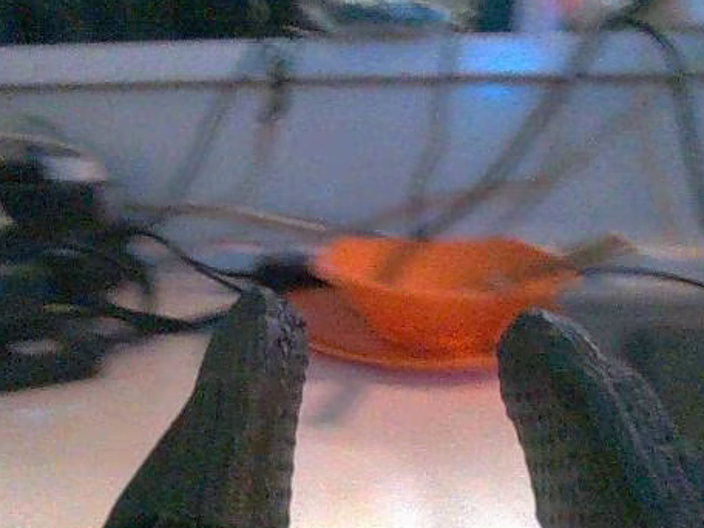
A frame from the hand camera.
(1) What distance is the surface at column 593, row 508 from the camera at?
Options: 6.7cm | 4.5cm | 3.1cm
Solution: 6.7cm
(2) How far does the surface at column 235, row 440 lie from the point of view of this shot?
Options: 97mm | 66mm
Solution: 66mm
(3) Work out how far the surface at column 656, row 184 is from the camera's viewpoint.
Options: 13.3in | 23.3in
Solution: 23.3in
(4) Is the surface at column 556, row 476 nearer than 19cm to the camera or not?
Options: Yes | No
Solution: Yes
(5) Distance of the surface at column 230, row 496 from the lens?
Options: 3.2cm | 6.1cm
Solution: 6.1cm
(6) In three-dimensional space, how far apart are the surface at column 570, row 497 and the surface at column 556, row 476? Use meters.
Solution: 0.006m.
